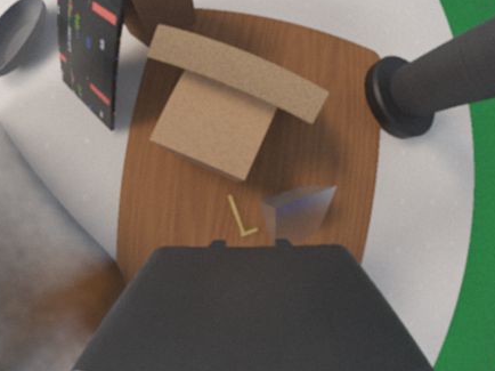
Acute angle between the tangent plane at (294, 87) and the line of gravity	62 degrees
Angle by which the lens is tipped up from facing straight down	6 degrees
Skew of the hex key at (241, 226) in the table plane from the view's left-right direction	70 degrees
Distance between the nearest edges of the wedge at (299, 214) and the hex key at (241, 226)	0.9 cm
